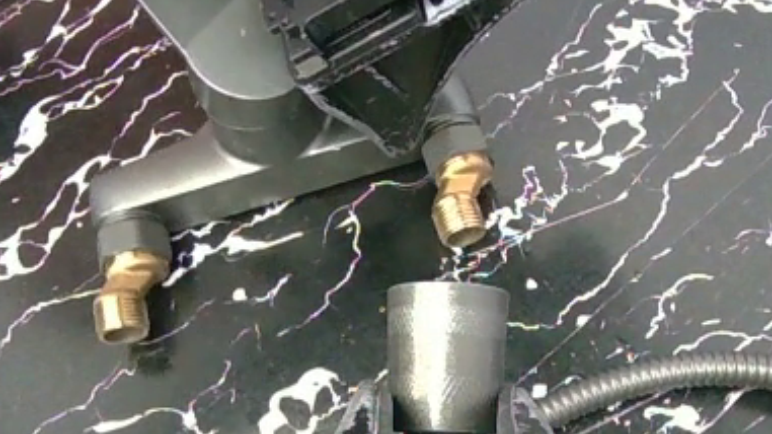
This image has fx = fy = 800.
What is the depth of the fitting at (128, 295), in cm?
32.5
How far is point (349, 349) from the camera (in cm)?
32.8
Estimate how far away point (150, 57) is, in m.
0.42
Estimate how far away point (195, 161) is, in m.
0.34
